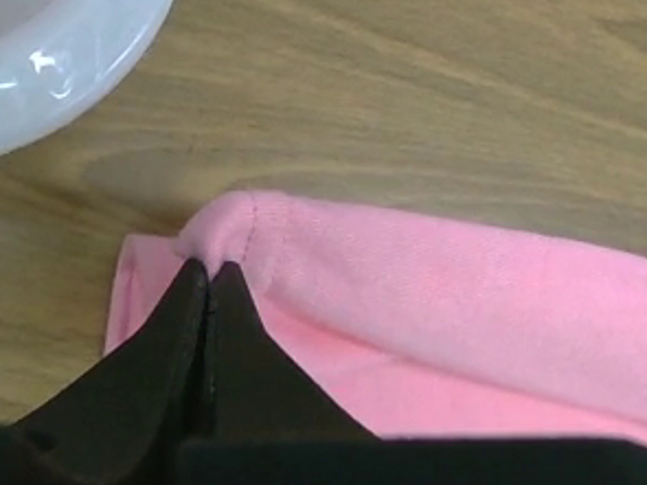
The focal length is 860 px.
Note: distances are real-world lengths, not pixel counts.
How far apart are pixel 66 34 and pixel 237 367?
4.8 cm

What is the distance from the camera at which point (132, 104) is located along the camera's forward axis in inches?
8.40

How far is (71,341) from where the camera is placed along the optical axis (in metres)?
0.209

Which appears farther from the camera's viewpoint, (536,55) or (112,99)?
(536,55)

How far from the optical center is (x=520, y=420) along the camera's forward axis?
251 millimetres

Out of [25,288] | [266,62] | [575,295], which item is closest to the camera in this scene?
[25,288]

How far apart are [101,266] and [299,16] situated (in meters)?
0.084

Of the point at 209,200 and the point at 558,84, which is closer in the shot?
the point at 209,200

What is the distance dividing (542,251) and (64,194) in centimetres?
13.1

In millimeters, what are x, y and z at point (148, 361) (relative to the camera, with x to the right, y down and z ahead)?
(-20, 13, 98)

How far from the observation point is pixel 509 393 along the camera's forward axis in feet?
0.819

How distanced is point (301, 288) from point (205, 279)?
8.3 centimetres

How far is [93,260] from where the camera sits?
210mm

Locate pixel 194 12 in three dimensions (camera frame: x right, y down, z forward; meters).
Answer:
(-0.034, -0.060, 0.218)

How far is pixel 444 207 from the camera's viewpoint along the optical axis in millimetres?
243

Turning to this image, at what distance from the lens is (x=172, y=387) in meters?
0.091

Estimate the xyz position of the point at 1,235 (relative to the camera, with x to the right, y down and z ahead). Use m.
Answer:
(-0.078, -0.001, 0.203)

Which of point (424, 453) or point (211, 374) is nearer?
point (424, 453)

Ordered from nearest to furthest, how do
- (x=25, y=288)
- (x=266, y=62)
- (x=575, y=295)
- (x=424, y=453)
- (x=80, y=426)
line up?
(x=424, y=453)
(x=80, y=426)
(x=25, y=288)
(x=266, y=62)
(x=575, y=295)

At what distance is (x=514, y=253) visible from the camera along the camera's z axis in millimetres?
241

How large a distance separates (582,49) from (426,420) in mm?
118

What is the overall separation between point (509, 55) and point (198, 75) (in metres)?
0.092

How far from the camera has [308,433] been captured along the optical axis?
0.258ft
